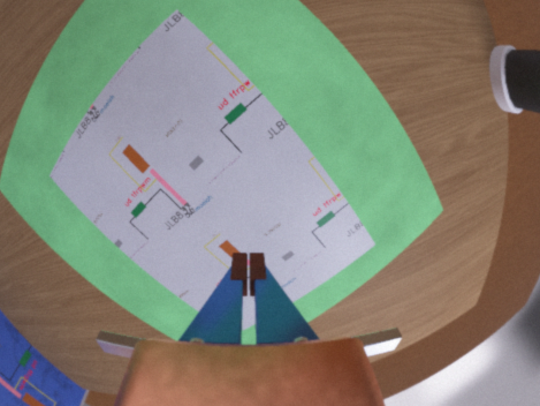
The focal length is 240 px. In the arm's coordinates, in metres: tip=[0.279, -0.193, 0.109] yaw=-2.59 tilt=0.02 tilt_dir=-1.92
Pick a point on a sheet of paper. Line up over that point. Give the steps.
Sheet of paper: pixel (204, 174)
Where the gripper would land: (246, 201)
Offset right in the image ≈ -0.036 m
Offset up in the image ≈ 0.026 m
Image right, in the arm's axes = (cos(yaw), sin(yaw)) = (cos(-2.59), sin(-2.59)) = (-0.852, -0.524)
Image up, in the arm's axes = (-sin(yaw), cos(yaw)) = (0.524, -0.852)
Move = offset right · image right + offset up · image up = -0.036 · (-0.852, -0.524) + 0.026 · (0.524, -0.852) = (0.044, -0.003) m
New position = tip + move = (0.279, -0.193) + (0.044, -0.003) = (0.323, -0.196) m
Length of the move = √(0.044² + (-0.003)²) = 0.044 m
Lined up already (within 0.02 m)? 0.044 ≥ 0.02, so no
